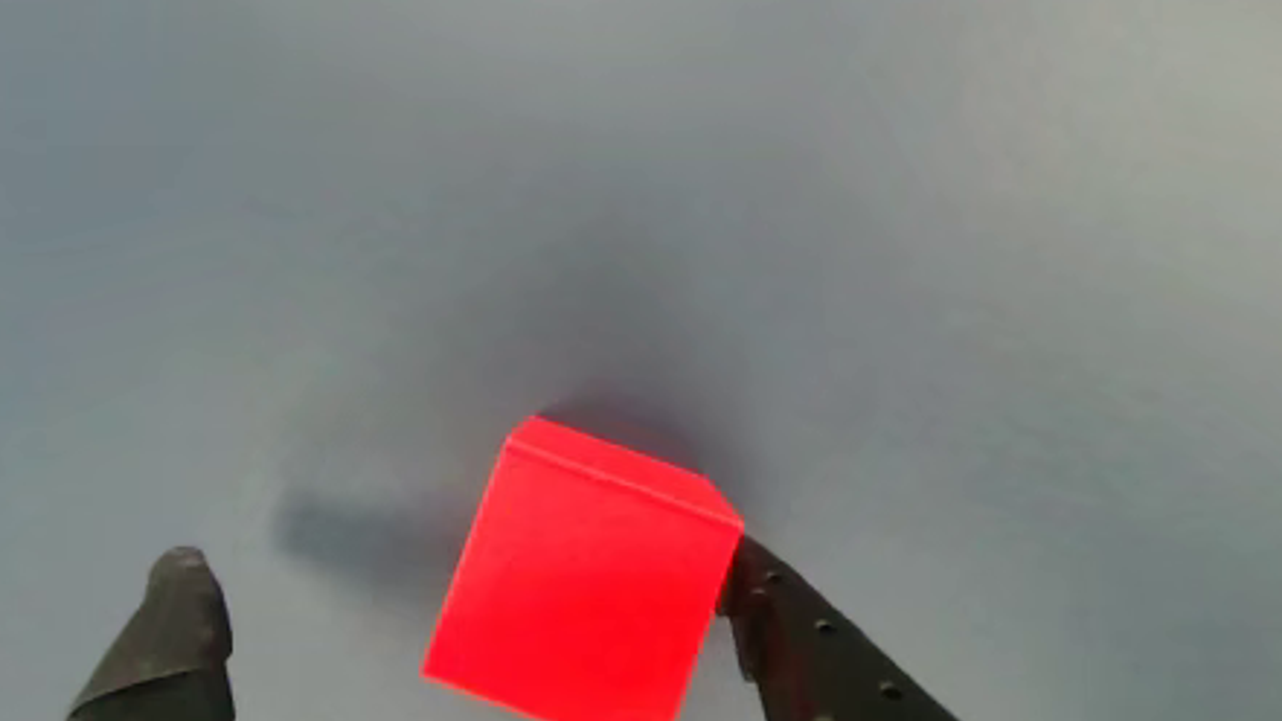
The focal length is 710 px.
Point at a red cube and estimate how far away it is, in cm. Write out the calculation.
Pixel: (582, 591)
Edges: (465, 541), (708, 630)
Size in the image = √((708 − 465)² + (630 − 541)²) = 259 px
Actual size ≈ 3.9 cm
Depth = focal length × actual size ÷ size in the image = 710 × 3.9 ÷ 259 = 10.7 cm
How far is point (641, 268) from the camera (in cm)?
14.3
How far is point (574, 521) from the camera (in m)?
0.108
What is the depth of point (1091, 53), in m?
0.144
